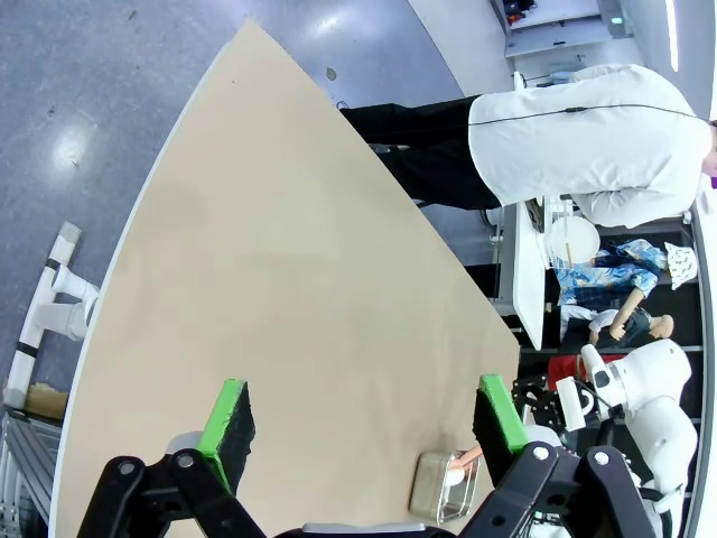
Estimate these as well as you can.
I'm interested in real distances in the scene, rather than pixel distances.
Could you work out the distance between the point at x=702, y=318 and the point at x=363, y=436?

4947 millimeters

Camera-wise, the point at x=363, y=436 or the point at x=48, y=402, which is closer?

the point at x=363, y=436

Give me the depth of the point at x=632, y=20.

2548 millimeters

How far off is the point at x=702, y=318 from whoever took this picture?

3439 millimeters

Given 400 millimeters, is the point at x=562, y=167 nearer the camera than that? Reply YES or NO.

NO

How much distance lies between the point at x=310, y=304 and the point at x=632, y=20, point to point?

4062 millimeters

